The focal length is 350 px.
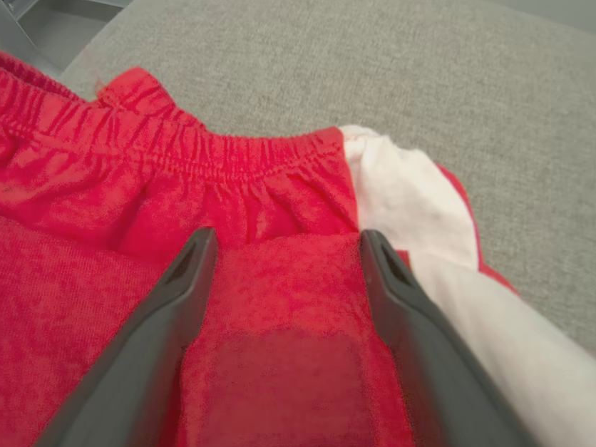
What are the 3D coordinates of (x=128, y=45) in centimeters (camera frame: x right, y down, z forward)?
(-8.3, -8.8, 16.4)

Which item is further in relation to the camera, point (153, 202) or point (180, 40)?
point (180, 40)

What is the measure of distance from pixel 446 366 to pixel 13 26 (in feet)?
2.020

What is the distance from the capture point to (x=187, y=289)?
0.080 m

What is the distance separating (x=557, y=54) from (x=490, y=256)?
0.116m

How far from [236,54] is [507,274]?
0.458 feet

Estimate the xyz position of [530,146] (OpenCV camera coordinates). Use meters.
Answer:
(0.088, -0.029, 0.135)

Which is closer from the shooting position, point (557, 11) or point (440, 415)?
point (440, 415)

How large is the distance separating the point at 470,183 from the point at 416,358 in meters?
0.079

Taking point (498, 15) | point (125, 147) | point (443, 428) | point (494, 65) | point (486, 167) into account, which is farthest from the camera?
point (498, 15)

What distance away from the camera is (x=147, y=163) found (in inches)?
4.33

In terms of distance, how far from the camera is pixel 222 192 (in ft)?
0.367

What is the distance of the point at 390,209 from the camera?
113 millimetres

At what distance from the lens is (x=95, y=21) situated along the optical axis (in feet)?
2.063

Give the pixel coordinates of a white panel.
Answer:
(413,197)

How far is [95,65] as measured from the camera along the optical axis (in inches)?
6.25

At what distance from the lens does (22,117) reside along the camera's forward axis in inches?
4.14

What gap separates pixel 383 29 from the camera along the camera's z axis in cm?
16.5

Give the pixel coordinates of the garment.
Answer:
(35, 275)
